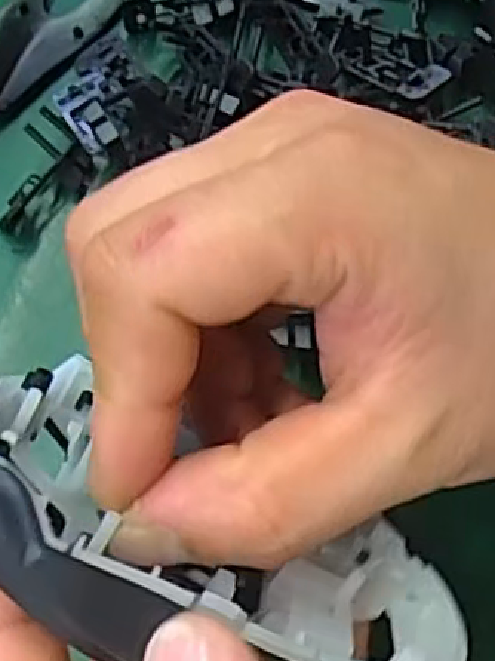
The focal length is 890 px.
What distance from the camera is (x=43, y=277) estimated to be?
11.68 inches

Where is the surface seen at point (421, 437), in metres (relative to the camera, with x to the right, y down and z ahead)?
(0.034, 0.021, 0.174)

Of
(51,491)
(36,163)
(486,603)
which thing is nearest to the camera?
(51,491)

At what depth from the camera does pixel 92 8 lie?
33.2 centimetres

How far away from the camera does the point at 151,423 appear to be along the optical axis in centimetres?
16.5

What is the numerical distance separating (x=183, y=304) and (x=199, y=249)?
1.0 centimetres

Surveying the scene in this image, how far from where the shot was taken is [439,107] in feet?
1.061

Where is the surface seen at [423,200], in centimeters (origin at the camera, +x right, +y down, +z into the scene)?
(3.2, -2.4, 16.2)

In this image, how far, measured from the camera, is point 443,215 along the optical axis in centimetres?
16.3

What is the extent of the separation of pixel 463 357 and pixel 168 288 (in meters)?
0.059

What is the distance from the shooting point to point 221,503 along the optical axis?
0.171 metres

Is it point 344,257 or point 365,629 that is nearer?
point 344,257

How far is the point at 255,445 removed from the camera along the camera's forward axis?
0.174 meters

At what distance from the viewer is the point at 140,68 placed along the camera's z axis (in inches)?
12.65

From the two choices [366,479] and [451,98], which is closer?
[366,479]

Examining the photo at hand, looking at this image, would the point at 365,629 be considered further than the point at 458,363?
Yes

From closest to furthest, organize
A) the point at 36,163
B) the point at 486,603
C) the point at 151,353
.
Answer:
the point at 151,353, the point at 486,603, the point at 36,163

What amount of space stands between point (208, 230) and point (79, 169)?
0.544 feet

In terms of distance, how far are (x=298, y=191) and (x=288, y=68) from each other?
19.7 cm

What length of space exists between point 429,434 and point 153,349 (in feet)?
0.187

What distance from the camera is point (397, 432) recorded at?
0.173 meters

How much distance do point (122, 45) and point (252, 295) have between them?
0.196m

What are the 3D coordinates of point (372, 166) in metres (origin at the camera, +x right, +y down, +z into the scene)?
(0.023, -0.030, 0.160)
